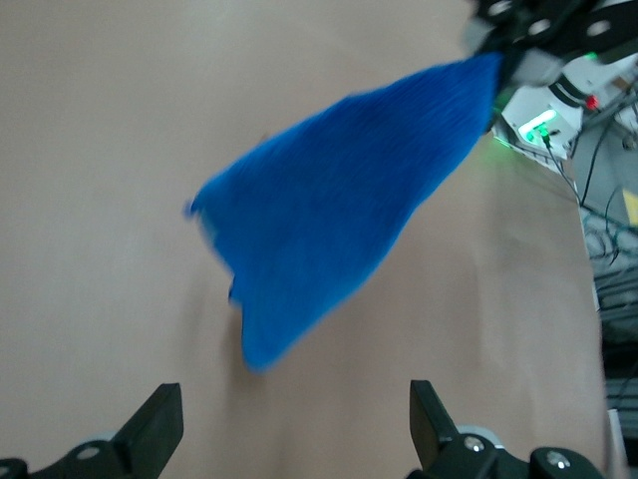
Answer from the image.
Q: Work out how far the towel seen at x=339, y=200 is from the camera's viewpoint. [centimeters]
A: ~24 cm
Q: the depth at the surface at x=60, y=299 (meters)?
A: ~0.40 m
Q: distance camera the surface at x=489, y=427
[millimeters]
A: ~570 mm
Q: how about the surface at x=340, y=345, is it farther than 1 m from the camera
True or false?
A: false
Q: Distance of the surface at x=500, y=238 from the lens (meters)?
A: ~0.74 m
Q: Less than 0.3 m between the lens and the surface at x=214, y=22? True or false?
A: false
